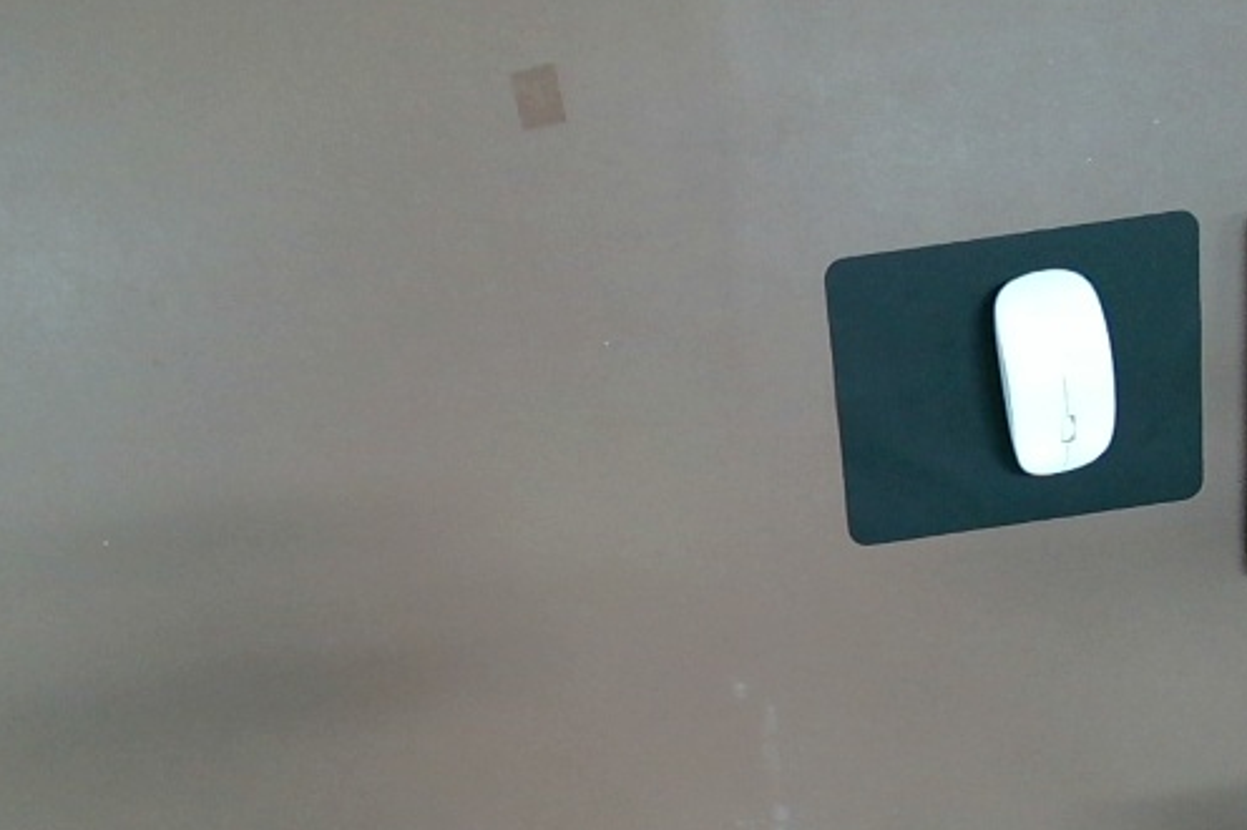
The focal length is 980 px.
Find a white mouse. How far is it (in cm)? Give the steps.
Pixel: (1057, 355)
Edge pixels: (1043, 270), (1071, 469)
Apparent span = √((1071 − 1043)² + (469 − 270)²) = 201 px
Real span ≈ 11.1 cm
Depth = focal length × real span ÷ apparent span = 980 × 11.1 ÷ 201 = 54.1 cm
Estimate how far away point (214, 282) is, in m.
0.523
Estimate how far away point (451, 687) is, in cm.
57.7
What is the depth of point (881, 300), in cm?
53.3
